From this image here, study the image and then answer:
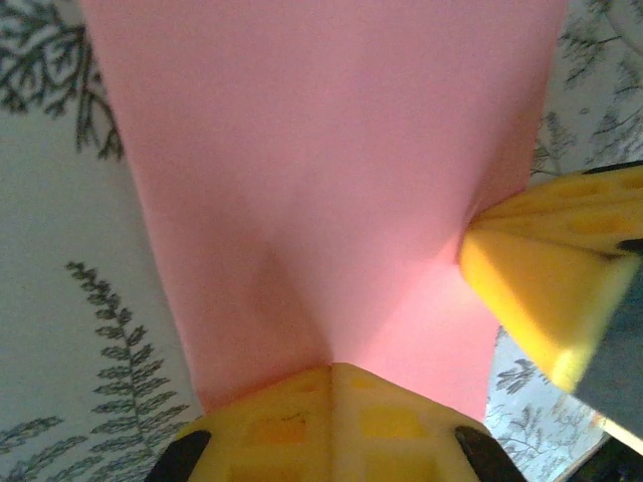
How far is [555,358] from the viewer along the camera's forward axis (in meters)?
0.081

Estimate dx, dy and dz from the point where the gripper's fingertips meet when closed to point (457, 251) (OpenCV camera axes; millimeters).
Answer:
(33, -32, 10)

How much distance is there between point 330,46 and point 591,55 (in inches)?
3.26

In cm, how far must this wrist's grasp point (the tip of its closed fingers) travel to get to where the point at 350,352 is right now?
0.9

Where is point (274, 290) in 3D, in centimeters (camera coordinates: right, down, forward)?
(-1.0, 0.9, 7.6)

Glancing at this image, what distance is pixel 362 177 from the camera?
0.077 m

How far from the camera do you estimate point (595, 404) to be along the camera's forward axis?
3.20 inches

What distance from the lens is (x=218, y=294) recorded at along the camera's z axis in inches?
2.73

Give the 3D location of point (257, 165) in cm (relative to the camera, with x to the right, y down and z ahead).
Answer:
(-1.1, -1.2, 6.4)

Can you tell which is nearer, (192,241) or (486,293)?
(192,241)

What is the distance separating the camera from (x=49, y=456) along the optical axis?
0.208ft

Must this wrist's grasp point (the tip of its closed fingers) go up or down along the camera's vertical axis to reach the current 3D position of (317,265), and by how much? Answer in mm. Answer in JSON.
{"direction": "up", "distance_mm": 29}

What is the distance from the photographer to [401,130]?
7.8 cm

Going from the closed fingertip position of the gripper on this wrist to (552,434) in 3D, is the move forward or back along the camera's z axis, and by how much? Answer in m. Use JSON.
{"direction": "forward", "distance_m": 0.138}

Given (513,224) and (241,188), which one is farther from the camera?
(513,224)

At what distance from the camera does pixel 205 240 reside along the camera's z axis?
0.210 ft

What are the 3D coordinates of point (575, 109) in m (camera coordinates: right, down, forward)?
(0.070, -0.037, 0.109)

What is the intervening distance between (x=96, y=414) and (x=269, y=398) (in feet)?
0.096

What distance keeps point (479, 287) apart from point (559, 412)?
0.576 feet

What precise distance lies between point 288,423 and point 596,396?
2.51 inches

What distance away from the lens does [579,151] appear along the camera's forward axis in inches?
4.69

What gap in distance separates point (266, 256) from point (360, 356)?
42 millimetres

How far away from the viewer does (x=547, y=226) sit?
86 millimetres

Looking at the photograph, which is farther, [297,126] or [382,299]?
[382,299]

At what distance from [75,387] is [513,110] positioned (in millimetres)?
107
